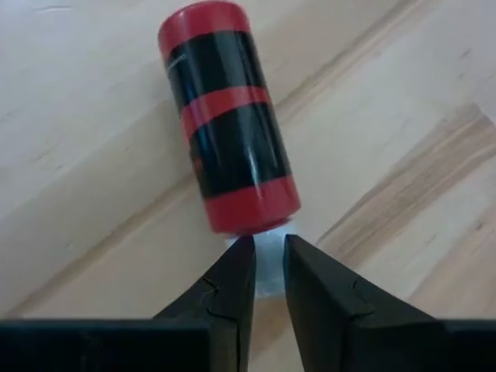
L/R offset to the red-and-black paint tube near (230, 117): 13 millimeters to the left
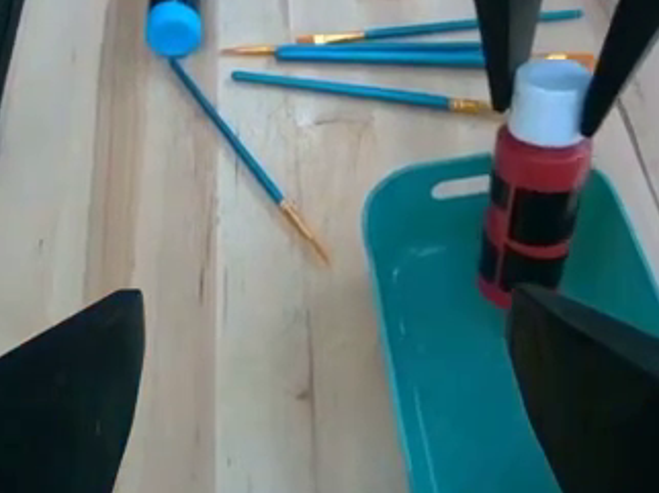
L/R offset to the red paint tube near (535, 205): 80 millimeters to the right
